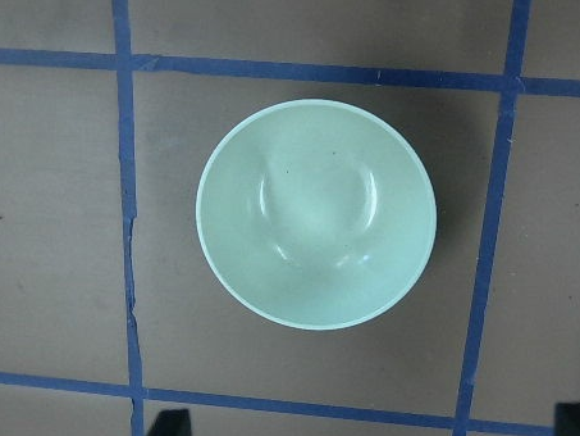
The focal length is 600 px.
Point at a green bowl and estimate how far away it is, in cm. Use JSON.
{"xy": [318, 207], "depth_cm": 38.5}
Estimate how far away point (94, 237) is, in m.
0.411
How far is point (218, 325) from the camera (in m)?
0.423
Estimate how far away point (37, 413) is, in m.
0.460
